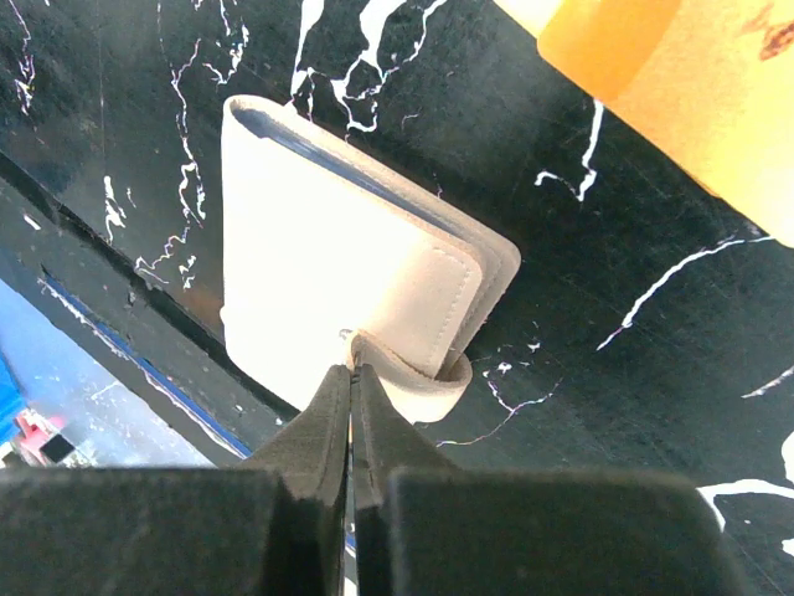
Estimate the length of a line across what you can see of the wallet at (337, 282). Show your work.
True size: about 8.0 cm
Opposite edges: (223, 211), (469, 366)
Apparent size = sqrt((469 - 223)^2 + (366 - 211)^2) = 291 px
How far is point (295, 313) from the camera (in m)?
0.160
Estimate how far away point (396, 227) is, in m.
0.118
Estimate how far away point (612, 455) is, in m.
0.144
